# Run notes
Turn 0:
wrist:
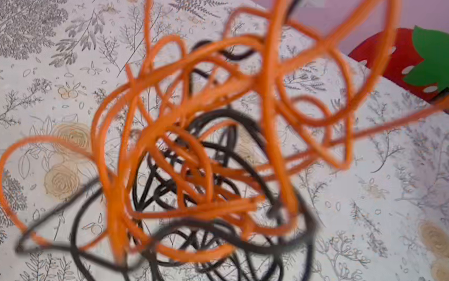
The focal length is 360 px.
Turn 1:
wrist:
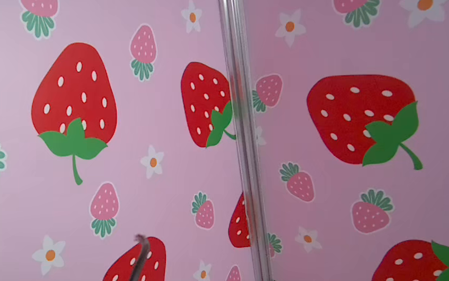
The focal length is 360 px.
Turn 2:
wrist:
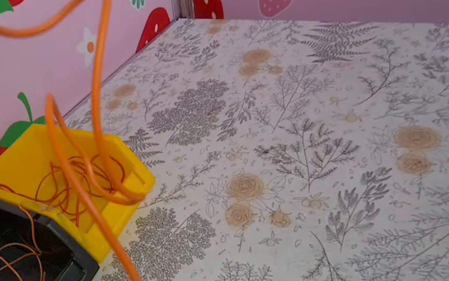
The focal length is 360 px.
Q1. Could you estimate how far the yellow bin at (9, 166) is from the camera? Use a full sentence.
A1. From the viewpoint of this photo, the yellow bin at (9, 166) is 38.8 centimeters away.

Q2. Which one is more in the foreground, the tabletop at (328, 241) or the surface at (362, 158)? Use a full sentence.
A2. Comparing the tabletop at (328, 241) and the surface at (362, 158), the smaller distance from the camera belongs to the tabletop at (328, 241).

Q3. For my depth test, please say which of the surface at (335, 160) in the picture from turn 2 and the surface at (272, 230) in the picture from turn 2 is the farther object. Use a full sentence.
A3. Between the surface at (335, 160) in the picture from turn 2 and the surface at (272, 230) in the picture from turn 2, the object deeper in the scene is the surface at (335, 160) in the picture from turn 2.

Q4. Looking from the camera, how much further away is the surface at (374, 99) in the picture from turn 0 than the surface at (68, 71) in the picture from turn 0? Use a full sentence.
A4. The surface at (374, 99) in the picture from turn 0 is farther from the camera than the surface at (68, 71) in the picture from turn 0 by 22.8 centimeters.

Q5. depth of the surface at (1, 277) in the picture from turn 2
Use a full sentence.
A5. The distance between the lens and the surface at (1, 277) in the picture from turn 2 is 34.0 centimeters.

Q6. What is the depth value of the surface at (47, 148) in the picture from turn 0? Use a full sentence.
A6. The camera depth at the surface at (47, 148) in the picture from turn 0 is 25.5 centimeters.

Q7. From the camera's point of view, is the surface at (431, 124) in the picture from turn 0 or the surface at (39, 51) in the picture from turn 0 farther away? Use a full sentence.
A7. Comparing the surface at (39, 51) in the picture from turn 0 with the surface at (431, 124) in the picture from turn 0, the object at greater depth is the surface at (431, 124) in the picture from turn 0.

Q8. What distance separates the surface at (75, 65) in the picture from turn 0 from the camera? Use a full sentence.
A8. Relative to the camera, the surface at (75, 65) in the picture from turn 0 sits at a depth of 32.7 centimeters.

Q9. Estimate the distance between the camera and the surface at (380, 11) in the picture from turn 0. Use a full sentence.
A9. The z-distance from the camera to the surface at (380, 11) in the picture from turn 0 is 62.2 centimeters.

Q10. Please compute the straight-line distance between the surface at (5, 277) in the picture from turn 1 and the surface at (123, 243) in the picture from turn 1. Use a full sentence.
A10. Measured in 3D, the distance from the surface at (5, 277) in the picture from turn 1 to the surface at (123, 243) in the picture from turn 1 is 24.0 centimeters.

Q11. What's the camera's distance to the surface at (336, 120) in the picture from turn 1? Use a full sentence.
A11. The surface at (336, 120) in the picture from turn 1 sits 82.2 centimeters from the camera.

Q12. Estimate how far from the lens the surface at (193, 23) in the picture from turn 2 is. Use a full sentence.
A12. The distance between the camera and the surface at (193, 23) in the picture from turn 2 comes out to 78.7 centimeters.

